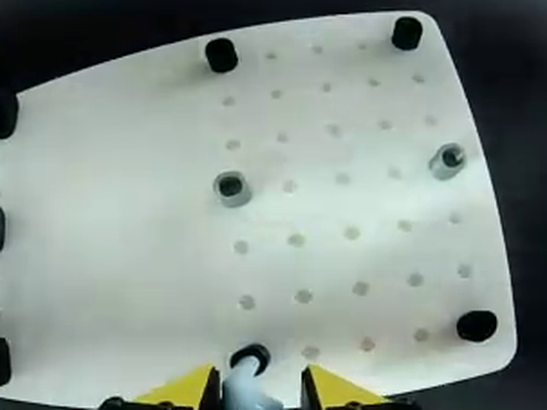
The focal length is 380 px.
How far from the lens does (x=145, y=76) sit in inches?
6.36

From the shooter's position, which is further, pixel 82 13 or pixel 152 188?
pixel 82 13

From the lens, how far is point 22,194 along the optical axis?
154 mm

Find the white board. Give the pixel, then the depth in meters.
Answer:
(329, 174), 0.140 meters

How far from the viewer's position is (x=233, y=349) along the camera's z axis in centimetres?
12.8

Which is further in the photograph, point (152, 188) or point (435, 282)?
point (152, 188)

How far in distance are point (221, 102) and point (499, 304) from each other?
0.444ft

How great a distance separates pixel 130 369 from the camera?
0.129 metres

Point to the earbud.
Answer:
(248,407)

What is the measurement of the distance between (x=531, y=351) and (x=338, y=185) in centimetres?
10.4

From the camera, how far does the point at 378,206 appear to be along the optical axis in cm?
13.5

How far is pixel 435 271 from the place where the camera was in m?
0.127

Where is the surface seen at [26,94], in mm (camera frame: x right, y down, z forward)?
(-133, -62, 170)

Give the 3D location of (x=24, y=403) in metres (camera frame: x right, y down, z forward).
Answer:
(-0.118, 0.091, 0.133)

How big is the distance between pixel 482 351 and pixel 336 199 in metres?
0.079

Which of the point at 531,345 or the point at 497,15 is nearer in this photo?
the point at 531,345

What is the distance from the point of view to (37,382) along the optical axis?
5.17 inches

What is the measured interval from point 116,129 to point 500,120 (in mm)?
169

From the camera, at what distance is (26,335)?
5.38 inches
